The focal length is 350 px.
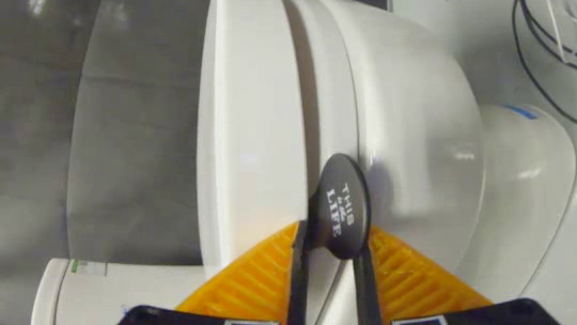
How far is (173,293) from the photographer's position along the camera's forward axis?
48.5 cm

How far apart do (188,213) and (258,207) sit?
25.21 inches

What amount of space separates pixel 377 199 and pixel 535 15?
41.9 cm

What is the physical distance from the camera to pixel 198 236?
29.23 inches

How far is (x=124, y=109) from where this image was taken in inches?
26.27

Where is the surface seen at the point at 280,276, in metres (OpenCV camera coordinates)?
(-0.003, 0.041, 0.105)

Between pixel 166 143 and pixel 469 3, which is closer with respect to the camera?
pixel 469 3

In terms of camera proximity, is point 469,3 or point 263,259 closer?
point 263,259

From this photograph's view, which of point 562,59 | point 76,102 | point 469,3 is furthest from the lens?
point 76,102

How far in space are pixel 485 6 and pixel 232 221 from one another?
0.524 m

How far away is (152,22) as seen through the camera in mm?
660

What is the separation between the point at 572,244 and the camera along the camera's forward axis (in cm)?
30.0

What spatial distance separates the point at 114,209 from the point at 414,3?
788 millimetres

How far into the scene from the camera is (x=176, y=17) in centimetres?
67.7

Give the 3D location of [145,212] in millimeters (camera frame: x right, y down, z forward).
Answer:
(-303, 133, 702)

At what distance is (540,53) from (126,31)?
760 millimetres

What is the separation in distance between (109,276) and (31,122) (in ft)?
1.281

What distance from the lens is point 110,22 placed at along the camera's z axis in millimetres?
629

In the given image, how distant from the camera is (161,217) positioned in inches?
28.14

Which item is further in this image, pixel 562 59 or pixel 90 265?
pixel 90 265

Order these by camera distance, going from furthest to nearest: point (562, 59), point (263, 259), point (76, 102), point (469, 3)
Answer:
point (76, 102) → point (469, 3) → point (562, 59) → point (263, 259)

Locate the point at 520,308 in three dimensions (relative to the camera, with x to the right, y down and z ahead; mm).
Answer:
(52, 44, 63)

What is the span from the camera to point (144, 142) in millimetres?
690
